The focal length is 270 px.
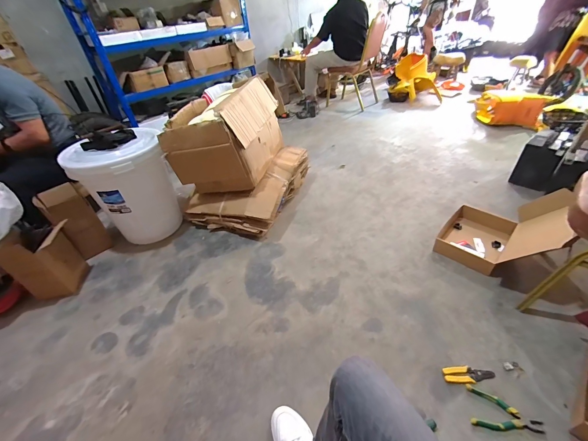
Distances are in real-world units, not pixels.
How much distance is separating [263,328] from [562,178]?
5.718 feet

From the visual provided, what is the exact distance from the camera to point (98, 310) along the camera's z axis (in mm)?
1242

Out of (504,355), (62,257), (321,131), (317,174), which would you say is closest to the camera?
(504,355)

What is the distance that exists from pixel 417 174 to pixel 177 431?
72.85 inches

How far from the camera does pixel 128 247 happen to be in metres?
1.56

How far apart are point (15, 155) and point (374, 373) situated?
2.09m

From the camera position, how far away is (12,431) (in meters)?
0.89

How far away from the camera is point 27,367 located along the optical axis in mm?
1105

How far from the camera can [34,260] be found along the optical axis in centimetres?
123.4

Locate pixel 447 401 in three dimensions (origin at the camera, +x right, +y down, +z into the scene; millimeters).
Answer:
(479, 566, 839)

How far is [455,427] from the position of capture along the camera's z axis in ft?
2.60

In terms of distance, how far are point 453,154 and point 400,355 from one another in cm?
164.4

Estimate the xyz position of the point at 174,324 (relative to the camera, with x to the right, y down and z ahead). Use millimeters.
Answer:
(-499, 437, 1121)

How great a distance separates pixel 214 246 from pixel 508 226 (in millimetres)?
1511

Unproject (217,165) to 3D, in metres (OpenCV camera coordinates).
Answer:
(-0.395, -0.286, 1.389)

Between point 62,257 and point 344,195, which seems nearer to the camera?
point 62,257

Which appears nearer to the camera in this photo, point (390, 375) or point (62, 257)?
point (390, 375)

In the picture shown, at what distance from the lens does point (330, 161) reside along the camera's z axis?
210.7 cm

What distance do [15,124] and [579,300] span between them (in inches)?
109.90

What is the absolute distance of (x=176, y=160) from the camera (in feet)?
4.48

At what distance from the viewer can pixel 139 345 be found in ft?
3.50

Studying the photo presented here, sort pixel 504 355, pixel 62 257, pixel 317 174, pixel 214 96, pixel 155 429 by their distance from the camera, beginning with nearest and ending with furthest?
pixel 155 429, pixel 504 355, pixel 62 257, pixel 214 96, pixel 317 174

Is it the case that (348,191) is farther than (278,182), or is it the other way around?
(348,191)
